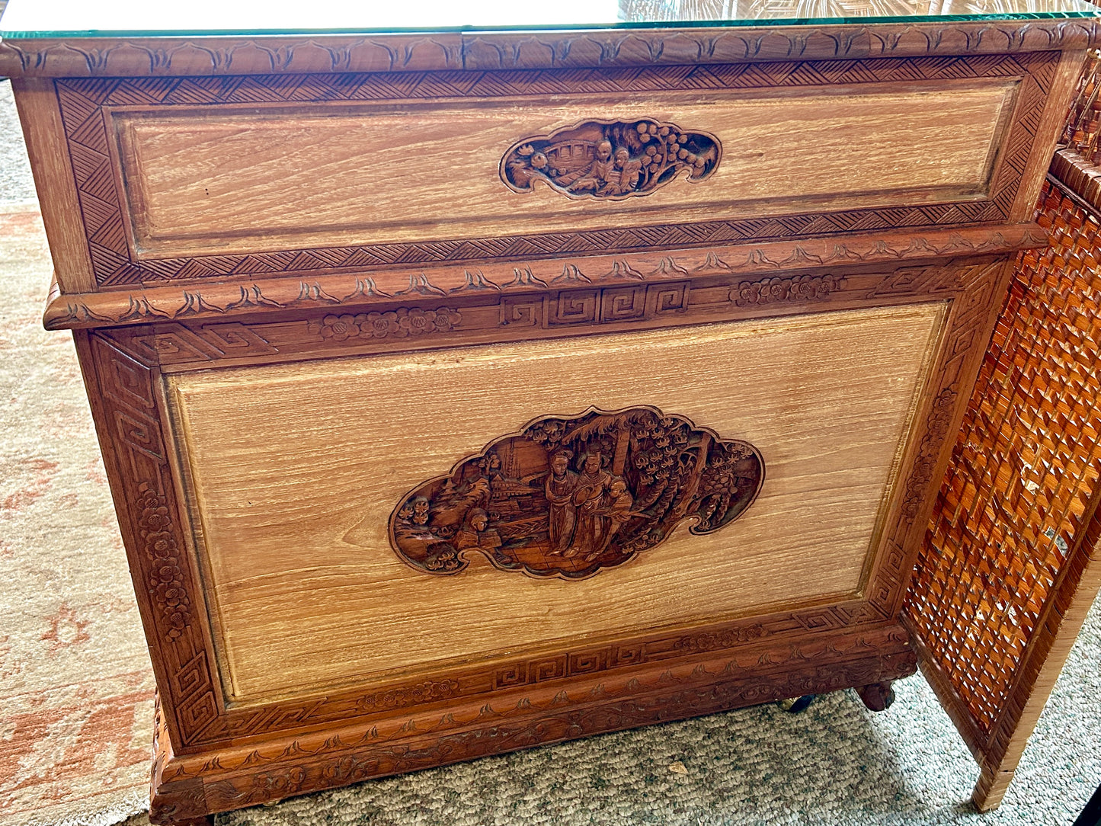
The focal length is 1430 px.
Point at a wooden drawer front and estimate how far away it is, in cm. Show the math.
Position in the image: (458, 145)
Endpoints: (81, 184), (1028, 138)
Size in the image = √((1028 − 81)² + (184 − 138)²) = 948 px
Physical size ≈ 67.4 cm
Distance from the camera = focal length × physical size / size in the image = 1430 × 67.4 / 948 = 101.7 cm
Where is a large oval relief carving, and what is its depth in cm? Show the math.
Position in the image: (578, 496)
Endpoints: (390, 532), (763, 459)
Size in the image = √((763 − 390)² + (532 − 459)²) = 380 px
Physical size ≈ 31.9 cm
Distance from the camera = focal length × physical size / size in the image = 1430 × 31.9 / 380 = 120.0 cm
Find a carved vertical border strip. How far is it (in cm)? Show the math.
Position in the image: (152, 526)
Endpoints: (113, 331), (198, 734)
Size in the image = √((198 − 113)² + (734 − 331)²) = 412 px
Physical size ≈ 31.7 cm
Distance from the camera = focal length × physical size / size in the image = 1430 × 31.7 / 412 = 110.0 cm
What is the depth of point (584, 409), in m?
1.155
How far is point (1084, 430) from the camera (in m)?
1.237
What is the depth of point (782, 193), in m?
1.079
